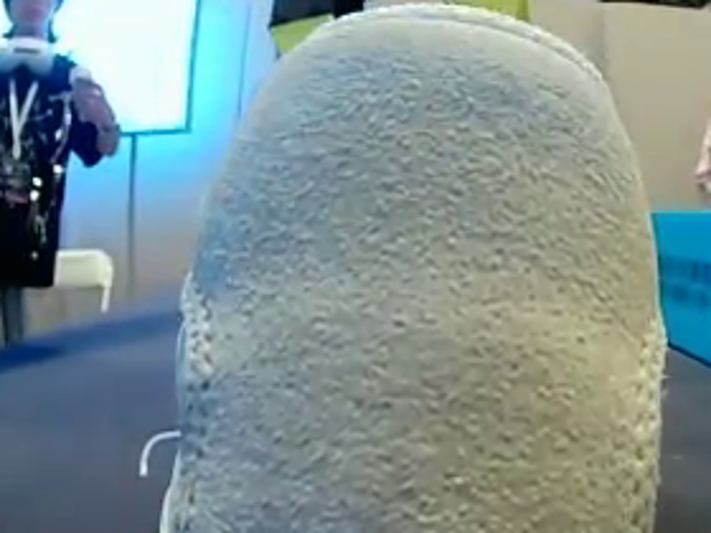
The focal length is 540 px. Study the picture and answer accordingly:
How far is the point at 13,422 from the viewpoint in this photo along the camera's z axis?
0.793 feet

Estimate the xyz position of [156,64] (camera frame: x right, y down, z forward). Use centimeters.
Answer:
(-70.3, -72.8, 170.8)

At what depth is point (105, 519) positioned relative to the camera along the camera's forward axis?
0.16 m

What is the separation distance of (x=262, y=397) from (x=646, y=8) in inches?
90.14

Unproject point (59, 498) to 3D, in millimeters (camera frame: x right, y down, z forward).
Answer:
(-118, 86, 171)

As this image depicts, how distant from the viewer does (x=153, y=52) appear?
1.70 m

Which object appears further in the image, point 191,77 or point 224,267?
point 191,77

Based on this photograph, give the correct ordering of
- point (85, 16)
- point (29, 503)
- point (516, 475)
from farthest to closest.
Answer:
point (85, 16)
point (29, 503)
point (516, 475)

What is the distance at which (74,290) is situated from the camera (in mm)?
1719

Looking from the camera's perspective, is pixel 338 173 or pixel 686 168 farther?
pixel 686 168

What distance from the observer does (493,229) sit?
0.06 meters

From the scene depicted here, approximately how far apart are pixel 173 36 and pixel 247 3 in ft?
1.23

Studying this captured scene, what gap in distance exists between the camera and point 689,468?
204 millimetres

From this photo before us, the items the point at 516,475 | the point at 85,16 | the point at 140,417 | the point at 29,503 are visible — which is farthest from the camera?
the point at 85,16

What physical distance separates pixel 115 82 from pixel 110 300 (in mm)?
781

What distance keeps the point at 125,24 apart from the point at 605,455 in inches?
81.06

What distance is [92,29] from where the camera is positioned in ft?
5.44

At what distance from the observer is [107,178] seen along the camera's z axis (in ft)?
5.74

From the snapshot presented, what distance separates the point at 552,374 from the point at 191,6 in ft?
6.62

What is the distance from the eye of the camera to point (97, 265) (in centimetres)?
168.3

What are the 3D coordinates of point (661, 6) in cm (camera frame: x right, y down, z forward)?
(117.2, -109.0, 169.8)

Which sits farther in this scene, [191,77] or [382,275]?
[191,77]

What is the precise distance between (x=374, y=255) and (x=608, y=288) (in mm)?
27
